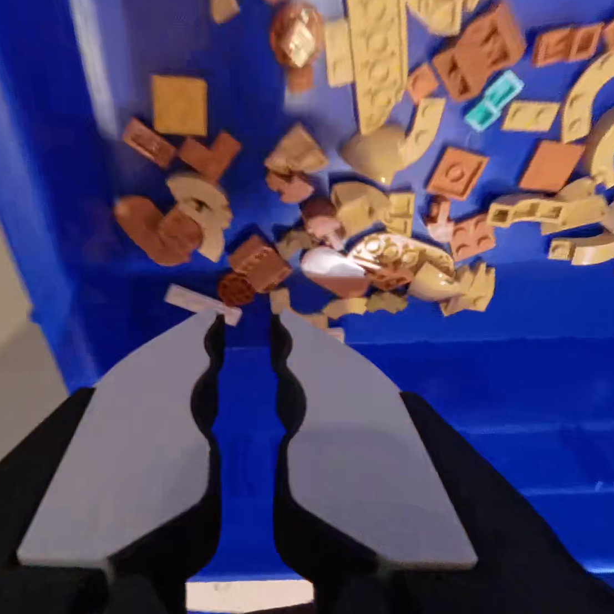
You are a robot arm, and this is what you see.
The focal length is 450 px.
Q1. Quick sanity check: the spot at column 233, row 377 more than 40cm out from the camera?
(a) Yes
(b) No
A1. (b)

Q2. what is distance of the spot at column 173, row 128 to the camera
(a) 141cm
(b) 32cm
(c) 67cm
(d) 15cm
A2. (d)

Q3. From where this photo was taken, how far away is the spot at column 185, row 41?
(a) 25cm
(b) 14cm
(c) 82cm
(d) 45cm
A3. (b)

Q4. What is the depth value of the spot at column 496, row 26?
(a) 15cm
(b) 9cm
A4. (a)

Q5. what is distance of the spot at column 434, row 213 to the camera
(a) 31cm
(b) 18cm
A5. (b)

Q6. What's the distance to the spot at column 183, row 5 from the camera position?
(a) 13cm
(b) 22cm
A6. (a)

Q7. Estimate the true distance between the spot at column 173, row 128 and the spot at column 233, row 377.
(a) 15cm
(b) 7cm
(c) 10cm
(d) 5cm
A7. (c)

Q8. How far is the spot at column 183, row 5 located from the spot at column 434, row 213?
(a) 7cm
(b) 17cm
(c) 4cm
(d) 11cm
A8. (d)

